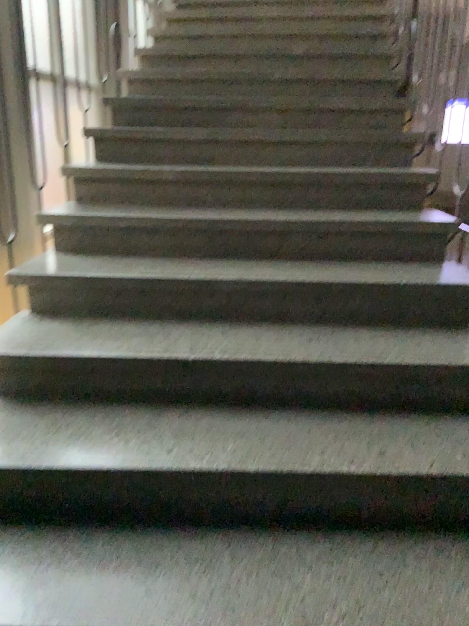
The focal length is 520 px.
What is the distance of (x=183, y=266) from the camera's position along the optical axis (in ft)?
6.39

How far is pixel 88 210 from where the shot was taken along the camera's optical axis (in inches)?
87.1

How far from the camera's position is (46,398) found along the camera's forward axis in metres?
1.58

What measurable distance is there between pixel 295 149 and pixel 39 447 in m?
1.86

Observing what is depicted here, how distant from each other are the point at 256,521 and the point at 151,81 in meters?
2.76

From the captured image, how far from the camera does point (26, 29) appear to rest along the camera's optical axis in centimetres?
202

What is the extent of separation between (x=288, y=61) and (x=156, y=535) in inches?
117

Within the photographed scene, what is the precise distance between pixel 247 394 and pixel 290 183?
1188 millimetres

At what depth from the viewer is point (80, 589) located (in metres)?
1.12

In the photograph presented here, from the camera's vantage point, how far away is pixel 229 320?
1782mm

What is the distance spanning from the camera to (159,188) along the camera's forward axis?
7.59 ft

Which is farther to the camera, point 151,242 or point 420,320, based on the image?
point 151,242

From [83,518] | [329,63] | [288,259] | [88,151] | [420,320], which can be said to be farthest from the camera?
[329,63]

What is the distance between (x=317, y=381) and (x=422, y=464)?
37 centimetres

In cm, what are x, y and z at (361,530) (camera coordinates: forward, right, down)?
(131, 32, 56)

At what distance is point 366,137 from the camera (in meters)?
2.62

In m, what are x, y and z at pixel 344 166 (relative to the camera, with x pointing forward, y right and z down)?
(2.46, 0.52, -0.66)

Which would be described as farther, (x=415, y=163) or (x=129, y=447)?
(x=415, y=163)

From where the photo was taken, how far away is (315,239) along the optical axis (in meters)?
2.08

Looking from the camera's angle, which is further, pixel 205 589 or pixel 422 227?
pixel 422 227

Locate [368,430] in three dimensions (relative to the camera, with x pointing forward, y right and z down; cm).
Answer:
(147, 38, 35)

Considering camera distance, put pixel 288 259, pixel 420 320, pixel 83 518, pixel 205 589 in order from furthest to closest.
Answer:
pixel 288 259 → pixel 420 320 → pixel 83 518 → pixel 205 589

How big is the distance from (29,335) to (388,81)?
243 cm
